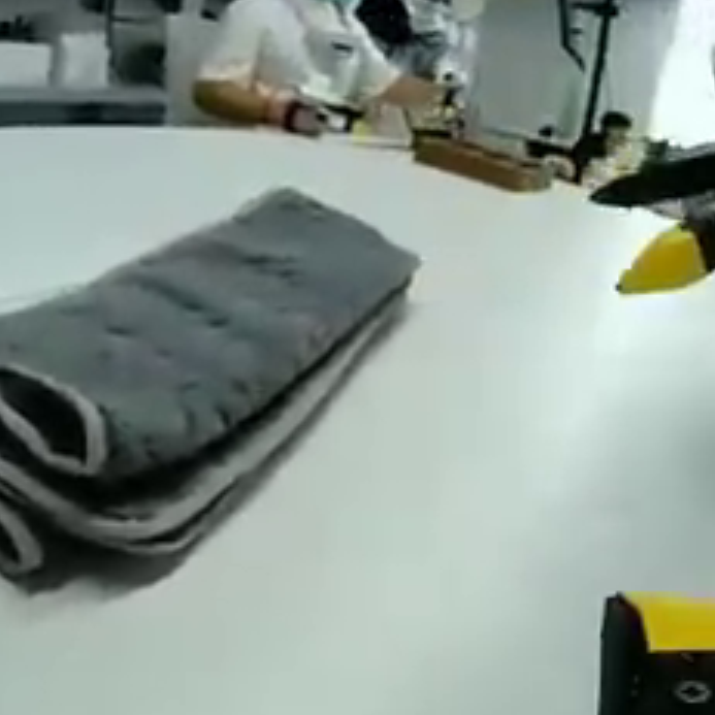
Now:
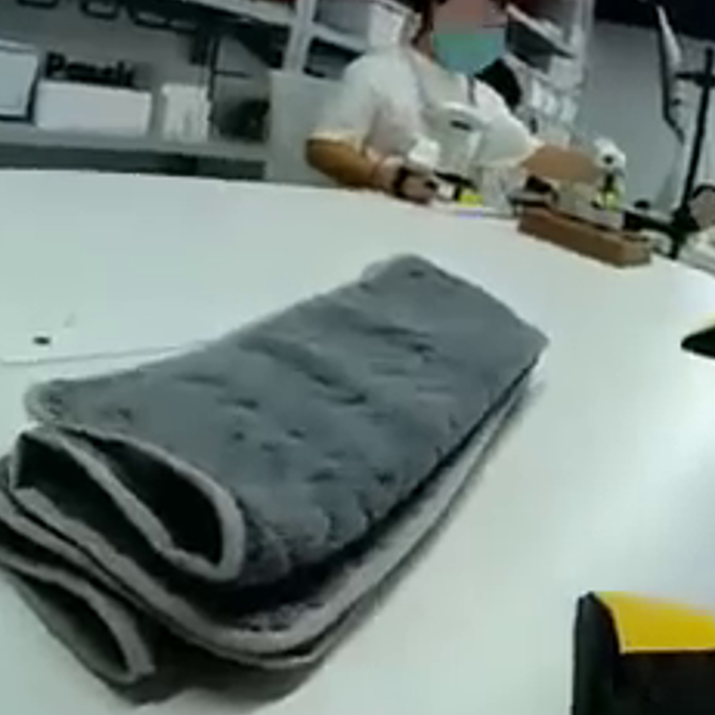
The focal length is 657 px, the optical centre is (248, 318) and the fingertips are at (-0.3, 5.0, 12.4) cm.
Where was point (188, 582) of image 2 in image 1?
[64, 481]
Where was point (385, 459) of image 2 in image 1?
[243, 372]
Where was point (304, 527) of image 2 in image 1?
[162, 428]
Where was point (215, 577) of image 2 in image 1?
[83, 473]
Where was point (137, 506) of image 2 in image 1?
[20, 421]
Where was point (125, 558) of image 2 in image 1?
[12, 466]
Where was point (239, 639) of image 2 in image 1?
[112, 528]
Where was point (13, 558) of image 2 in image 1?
out of view
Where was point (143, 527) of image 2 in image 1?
[26, 438]
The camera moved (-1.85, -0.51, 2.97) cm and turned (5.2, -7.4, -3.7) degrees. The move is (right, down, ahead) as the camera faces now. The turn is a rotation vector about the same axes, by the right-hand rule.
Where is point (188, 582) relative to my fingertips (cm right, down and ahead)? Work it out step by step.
Same point in image 1: (64, 481)
Lens distortion: too large to triangulate
Depth by eye: about 16.4 cm
Right of the camera: about -1.6 cm
Down from the camera: about 7.0 cm
From the fingertips = (right, down, depth) - fingertips = (-1.6, 7.0, 16.4) - (-0.3, 5.0, 12.4) = (-1.3, 2.0, 4.0) cm
Between the fingers? no
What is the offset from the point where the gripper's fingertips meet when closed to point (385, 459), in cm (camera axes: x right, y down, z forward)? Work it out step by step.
Same point in image 1: (243, 372)
Lens distortion: small
Without the rotation = (243, 372) rotated by (-5.2, 7.4, 3.7) degrees = (323, 436)
Disparity in x = 323 - 385 = -62 px
Pixels from centre = 323 - 248 = 75 px
Depth = (focal length * move right - pixels from centre * move ahead) / disparity = (657 * (-1.85) - 75 * 2.97) / (-62) = (-1215.45 - 222.75) / (-62) = -1438.2 / (-62) = 23.2 cm
Right of the camera: about 5.0 cm
Down from the camera: about 5.1 cm
From the fingertips = (right, down, depth) - fingertips = (5.0, 5.1, 23.2) - (-0.3, 5.0, 12.4) = (5.3, 0.1, 10.8) cm
Between the fingers? no
